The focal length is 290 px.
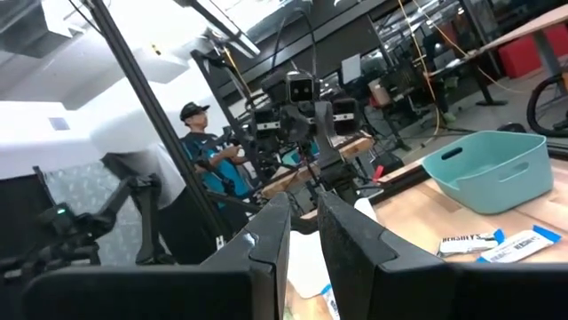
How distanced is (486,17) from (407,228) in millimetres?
4566

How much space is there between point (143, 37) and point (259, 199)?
99.32 inches

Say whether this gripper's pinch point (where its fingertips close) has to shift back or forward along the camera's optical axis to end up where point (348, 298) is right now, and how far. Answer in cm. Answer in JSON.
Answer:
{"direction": "back", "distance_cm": 3.2}

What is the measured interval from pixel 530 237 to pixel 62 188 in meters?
3.64

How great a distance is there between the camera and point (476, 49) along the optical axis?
389.9 cm

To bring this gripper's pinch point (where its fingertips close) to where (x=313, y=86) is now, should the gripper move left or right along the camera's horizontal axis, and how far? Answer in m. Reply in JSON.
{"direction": "right", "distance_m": 0.044}

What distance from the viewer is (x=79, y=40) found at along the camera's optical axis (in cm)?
303.7

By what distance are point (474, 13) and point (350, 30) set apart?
1.67 metres

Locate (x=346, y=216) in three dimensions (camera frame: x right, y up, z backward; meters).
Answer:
(0.018, -0.017, -0.084)

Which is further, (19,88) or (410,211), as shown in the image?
(19,88)

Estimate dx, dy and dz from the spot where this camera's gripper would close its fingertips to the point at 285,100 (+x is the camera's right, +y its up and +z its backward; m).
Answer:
(-0.006, 0.126, -0.436)

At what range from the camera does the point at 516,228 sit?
0.40 m

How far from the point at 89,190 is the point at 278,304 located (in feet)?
12.46

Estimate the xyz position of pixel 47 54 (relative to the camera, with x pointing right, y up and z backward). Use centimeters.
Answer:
(-239.2, 105.1, -290.5)

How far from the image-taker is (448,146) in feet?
2.05

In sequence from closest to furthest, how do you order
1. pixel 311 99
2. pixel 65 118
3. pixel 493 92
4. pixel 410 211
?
pixel 311 99, pixel 410 211, pixel 65 118, pixel 493 92

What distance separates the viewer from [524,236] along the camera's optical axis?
372mm

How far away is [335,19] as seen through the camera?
180.95 inches

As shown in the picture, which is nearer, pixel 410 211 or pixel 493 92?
pixel 410 211

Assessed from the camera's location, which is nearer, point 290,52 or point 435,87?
point 435,87

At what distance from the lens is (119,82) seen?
3.52 meters

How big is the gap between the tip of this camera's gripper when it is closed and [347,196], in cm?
66.0

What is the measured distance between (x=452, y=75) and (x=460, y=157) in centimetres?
417.9

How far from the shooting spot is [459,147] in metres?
0.62

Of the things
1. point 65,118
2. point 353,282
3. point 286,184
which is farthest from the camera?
point 65,118

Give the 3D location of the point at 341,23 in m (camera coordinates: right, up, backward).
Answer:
(0.930, 2.142, -4.586)

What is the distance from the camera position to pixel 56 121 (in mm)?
3356
